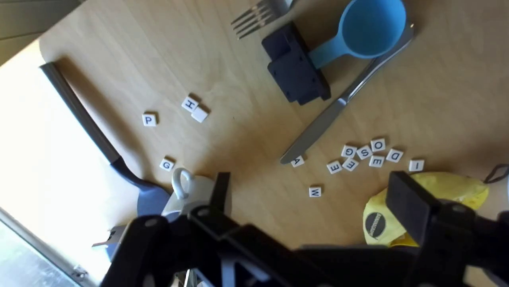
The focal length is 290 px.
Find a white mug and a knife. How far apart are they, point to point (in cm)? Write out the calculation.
White mug: at (191, 194), depth ~ 41.2 cm
Knife: at (315, 130), depth ~ 41.5 cm
Offset in the image plane ~ 19.8 cm
Depth offset = 41.5 - 41.2 = 0.3 cm
Straight-line distance = sqrt(offset in the image plane**2 + depth offset**2) = sqrt(19.8**2 + 0.3**2) = 19.8 cm
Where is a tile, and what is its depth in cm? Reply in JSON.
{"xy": [395, 154], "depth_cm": 42.7}
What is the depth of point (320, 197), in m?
0.481
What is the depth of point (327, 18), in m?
0.346
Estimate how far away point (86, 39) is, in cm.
38.1
